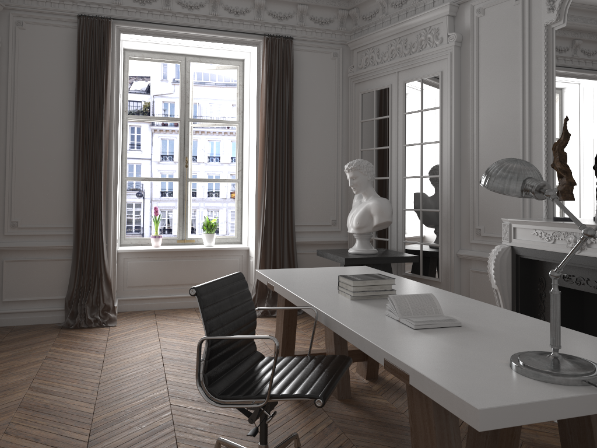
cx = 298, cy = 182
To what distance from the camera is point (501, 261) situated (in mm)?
3872

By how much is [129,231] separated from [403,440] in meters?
6.95

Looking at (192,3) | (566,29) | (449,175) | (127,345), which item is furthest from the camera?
(192,3)

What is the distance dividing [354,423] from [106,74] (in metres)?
4.13

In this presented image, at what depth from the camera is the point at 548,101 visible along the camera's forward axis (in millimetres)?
4027

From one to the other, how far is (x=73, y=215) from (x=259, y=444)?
3.75m

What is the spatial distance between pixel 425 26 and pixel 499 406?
174 inches

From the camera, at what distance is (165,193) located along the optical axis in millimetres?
8999

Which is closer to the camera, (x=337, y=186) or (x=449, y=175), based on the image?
(x=449, y=175)

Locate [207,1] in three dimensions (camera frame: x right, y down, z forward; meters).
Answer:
(-1.01, -2.00, 5.71)

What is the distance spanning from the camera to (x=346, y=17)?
20.3 ft

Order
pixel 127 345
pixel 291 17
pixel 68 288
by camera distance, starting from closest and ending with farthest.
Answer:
pixel 127 345 < pixel 68 288 < pixel 291 17

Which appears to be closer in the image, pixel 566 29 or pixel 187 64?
pixel 566 29

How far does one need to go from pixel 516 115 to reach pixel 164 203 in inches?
248

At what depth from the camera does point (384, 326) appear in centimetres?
219

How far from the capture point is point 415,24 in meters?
5.22

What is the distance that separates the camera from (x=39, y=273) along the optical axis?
5160 mm

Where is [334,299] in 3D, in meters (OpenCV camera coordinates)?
(0.19, 0.63, 2.75)

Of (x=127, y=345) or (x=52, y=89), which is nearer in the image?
(x=127, y=345)

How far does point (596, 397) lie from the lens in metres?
1.46

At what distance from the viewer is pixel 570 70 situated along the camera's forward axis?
3855 mm

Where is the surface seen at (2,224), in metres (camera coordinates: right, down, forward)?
(-2.92, 0.42, 5.08)

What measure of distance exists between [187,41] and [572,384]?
5.26 m
